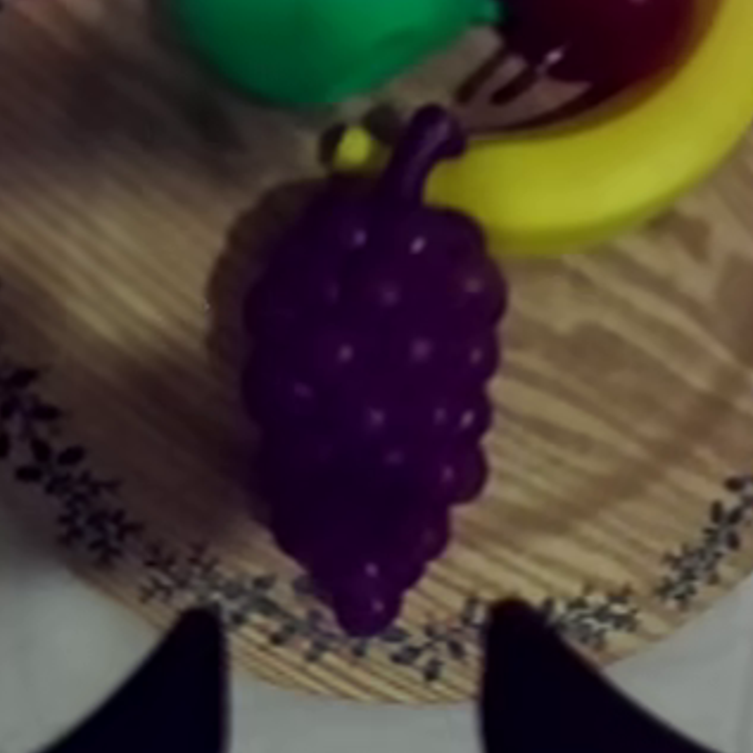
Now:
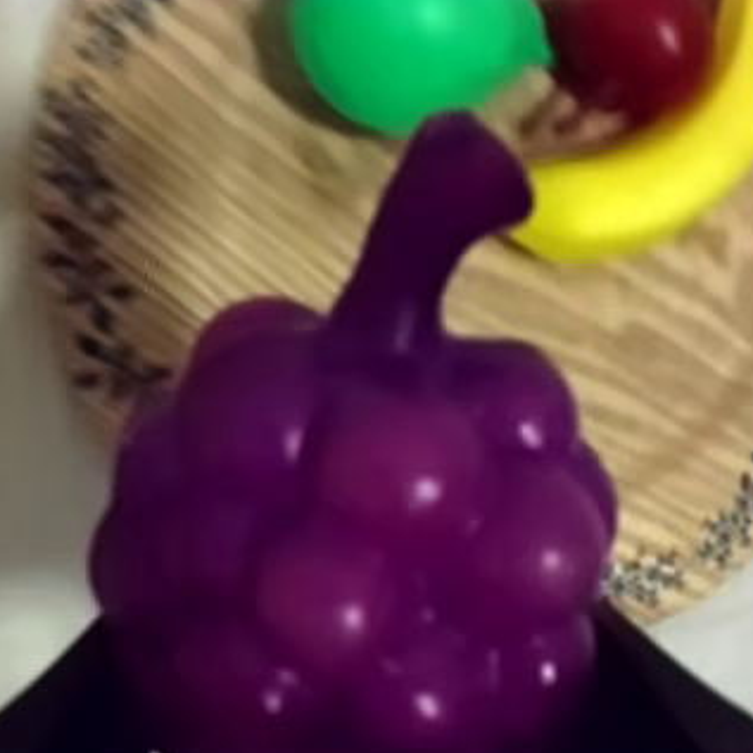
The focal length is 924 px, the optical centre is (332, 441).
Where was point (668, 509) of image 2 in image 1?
[622, 541]
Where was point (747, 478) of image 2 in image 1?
[719, 508]
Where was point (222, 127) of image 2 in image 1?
[104, 93]
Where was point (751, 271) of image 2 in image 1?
[736, 271]
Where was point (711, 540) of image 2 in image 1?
[672, 577]
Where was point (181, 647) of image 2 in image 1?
on the gripper
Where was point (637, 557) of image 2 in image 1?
[583, 594]
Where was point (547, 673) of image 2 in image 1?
on the gripper
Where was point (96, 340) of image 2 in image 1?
out of view
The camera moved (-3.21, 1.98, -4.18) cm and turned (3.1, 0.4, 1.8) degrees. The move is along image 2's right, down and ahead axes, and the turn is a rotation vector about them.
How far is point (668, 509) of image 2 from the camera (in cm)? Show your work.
In image 1: (622, 541)
Lens distortion: too large to triangulate
Depth ≈ 32.7 cm
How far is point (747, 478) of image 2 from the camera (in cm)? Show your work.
In image 1: (719, 508)
Lens distortion: too large to triangulate
Depth ≈ 32.9 cm
